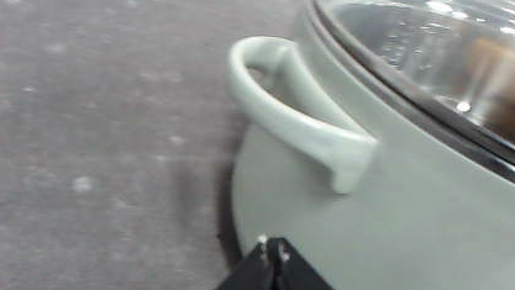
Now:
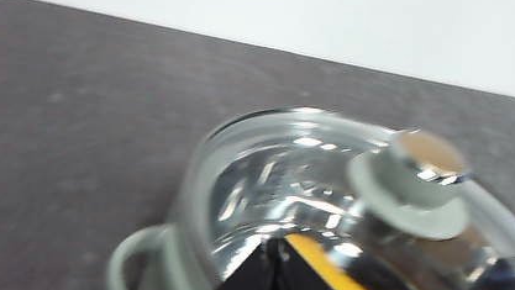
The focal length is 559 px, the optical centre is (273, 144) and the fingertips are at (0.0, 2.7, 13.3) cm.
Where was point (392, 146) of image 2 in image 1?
out of view
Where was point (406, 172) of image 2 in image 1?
out of view
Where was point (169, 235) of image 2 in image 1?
[293, 50]
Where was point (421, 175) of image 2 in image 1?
out of view
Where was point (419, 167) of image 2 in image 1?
out of view
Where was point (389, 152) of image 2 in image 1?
out of view
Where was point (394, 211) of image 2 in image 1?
out of view
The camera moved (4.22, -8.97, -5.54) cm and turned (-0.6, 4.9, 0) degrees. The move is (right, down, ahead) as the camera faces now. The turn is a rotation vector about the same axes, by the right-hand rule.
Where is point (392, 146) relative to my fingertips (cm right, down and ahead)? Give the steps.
Match in image 1: out of view, so can't triangulate
Depth by eye: about 29.6 cm
Right of the camera = (x - centre x) * depth / focal length = (392 - 273) * 29.6 / 559 = 6.3 cm
Down from the camera = (y - centre y) * depth / focal length = (146 - 144) * 29.6 / 559 = 0.1 cm
From the fingertips = (right, down, depth) - fingertips = (6.3, 0.1, 29.6) - (0.0, 2.7, 13.3) = (6.3, -2.6, 16.3) cm
Would closing now pinch that exact spot? no
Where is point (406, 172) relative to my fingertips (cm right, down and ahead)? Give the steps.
Match in image 1: out of view, so can't triangulate
Depth by eye: about 28.5 cm
Right of the camera = (x - centre x) * depth / focal length = (406 - 273) * 28.5 / 559 = 6.8 cm
Down from the camera = (y - centre y) * depth / focal length = (172 - 144) * 28.5 / 559 = 1.4 cm
From the fingertips = (right, down, depth) - fingertips = (6.8, 1.4, 28.5) - (0.0, 2.7, 13.3) = (6.8, -1.3, 15.2) cm
Would closing now pinch that exact spot? no
